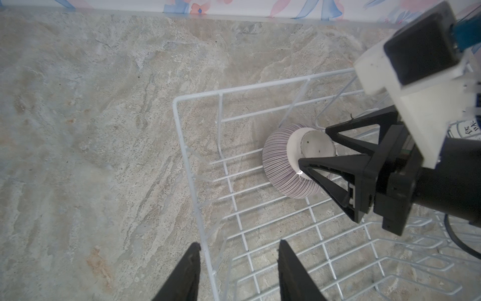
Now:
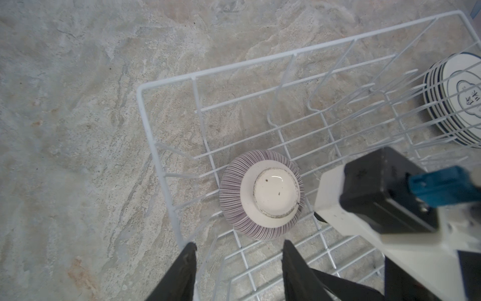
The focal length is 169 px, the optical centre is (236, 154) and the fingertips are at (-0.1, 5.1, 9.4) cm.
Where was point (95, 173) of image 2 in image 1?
[118, 170]
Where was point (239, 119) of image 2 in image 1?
[251, 131]
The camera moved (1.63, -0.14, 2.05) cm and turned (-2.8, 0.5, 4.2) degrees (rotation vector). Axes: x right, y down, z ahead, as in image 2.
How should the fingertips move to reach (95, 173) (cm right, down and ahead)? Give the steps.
In image 1: (118, 170)
Lens distortion: small
Corrected for the turn = (118, 170) rotated by (2.8, -0.5, -4.2) degrees = (118, 170)
Disparity in x = 118 − 95 = 23 px
Pixels from centre = 118 − 236 = -118 px
Depth = (focal length × move right − pixels from centre × move ahead) / disparity = (169 × 1.63 − (-118) × 2.05) / 23 = (275.47 − (-241.9)) / 23 = 517.37 / 23 = 22.5 cm
Right of the camera ≈ -18.9 cm
Down from the camera ≈ 2.4 cm
Offset = (right, down, depth) − fingertips = (-18.9, 2.4, 22.5) − (-0.1, 5.1, 9.4) = (-18.8, -2.7, 13.1) cm
Between the fingers? no
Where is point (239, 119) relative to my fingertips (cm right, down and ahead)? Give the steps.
In image 1: (251, 131)
Lens distortion: small
Corrected for the turn = (251, 131) rotated by (2.8, -0.5, -4.2) degrees = (248, 122)
Disparity in x = 248 − 239 = 9 px, too small to triangulate
Depth by eye ≈ 27.7 cm
Right of the camera ≈ 0.4 cm
Down from the camera ≈ -5.3 cm
Offset = (right, down, depth) − fingertips = (0.4, -5.3, 27.7) − (-0.1, 5.1, 9.4) = (0.5, -10.4, 18.3) cm
Between the fingers? no
